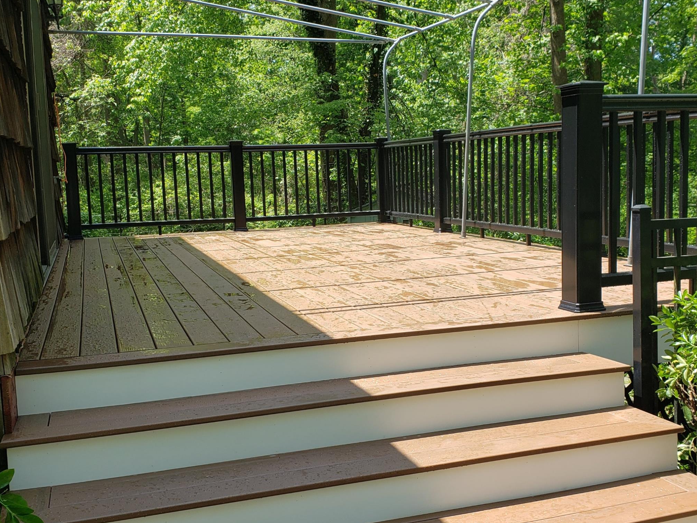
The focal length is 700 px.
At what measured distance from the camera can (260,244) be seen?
631 centimetres

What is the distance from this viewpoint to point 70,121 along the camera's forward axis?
16.5m

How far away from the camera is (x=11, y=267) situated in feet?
8.80

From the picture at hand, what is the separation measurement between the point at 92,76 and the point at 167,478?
1744 cm

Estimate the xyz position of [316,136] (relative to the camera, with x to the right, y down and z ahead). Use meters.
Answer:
(-0.68, -2.68, 15.15)

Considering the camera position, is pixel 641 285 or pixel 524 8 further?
pixel 524 8

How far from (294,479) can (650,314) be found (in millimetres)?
1718

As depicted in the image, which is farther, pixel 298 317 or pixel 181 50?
pixel 181 50

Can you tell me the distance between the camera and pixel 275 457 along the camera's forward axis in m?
2.44

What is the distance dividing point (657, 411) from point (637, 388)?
138mm

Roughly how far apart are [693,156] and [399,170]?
10801 millimetres

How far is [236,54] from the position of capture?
16.1 m

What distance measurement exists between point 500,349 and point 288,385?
3.08ft

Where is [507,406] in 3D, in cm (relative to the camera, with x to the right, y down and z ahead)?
(63, 57, 277)

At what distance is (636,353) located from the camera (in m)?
3.05

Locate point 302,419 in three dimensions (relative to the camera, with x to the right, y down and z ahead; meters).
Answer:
(-0.16, 0.56, 2.51)

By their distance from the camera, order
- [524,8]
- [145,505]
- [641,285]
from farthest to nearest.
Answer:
[524,8] > [641,285] > [145,505]

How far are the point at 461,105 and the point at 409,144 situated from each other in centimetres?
907

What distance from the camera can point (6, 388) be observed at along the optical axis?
2328 millimetres

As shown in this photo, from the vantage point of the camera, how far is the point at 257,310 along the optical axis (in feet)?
11.2

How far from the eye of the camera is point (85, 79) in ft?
58.4

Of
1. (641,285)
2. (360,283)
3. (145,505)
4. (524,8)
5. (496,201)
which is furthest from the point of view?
(524,8)

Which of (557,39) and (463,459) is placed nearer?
(463,459)
